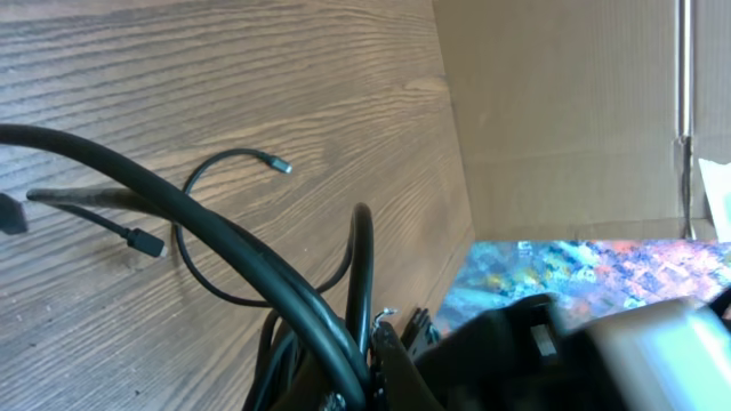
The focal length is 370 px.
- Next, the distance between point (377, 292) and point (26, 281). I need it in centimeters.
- 39.9 cm.
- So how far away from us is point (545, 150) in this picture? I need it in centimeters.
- 84.2 cm.
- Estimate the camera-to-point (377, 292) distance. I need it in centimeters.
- 53.9 cm.
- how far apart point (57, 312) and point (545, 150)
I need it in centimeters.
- 87.9 cm.
